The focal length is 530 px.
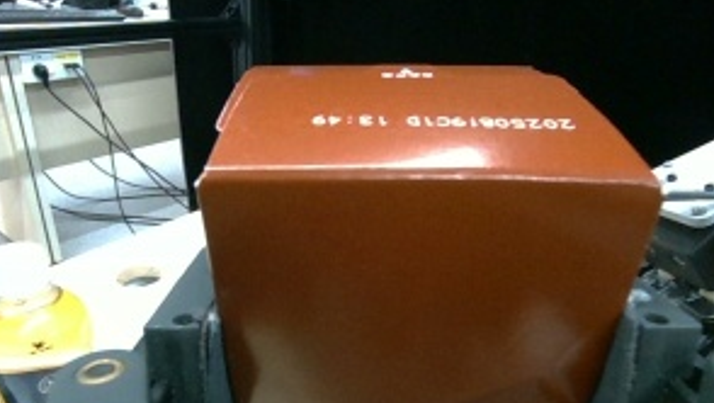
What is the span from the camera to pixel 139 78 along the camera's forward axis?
1.687 metres

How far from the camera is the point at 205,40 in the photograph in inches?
56.02

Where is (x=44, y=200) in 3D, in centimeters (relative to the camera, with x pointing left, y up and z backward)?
(95.9, 0.3, -160.3)

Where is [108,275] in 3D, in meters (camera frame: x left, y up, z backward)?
(0.266, -0.079, -0.554)

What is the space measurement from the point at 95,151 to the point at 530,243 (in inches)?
71.27

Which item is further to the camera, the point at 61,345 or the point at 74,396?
the point at 61,345

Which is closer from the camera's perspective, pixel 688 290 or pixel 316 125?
pixel 316 125

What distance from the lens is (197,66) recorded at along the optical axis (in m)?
1.444

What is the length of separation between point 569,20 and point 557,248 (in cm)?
110.3

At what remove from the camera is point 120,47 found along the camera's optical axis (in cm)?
161.2

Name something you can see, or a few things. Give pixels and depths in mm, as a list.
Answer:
- carton [421,307]: 71 mm

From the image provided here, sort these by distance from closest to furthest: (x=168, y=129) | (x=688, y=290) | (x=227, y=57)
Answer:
(x=688, y=290) → (x=227, y=57) → (x=168, y=129)

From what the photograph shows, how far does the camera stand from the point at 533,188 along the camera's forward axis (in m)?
0.064

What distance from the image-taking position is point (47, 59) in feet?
4.854

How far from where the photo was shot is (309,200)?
64 mm

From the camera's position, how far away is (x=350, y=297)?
0.232ft

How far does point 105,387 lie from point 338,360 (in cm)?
3.1

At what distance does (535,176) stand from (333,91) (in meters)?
0.036
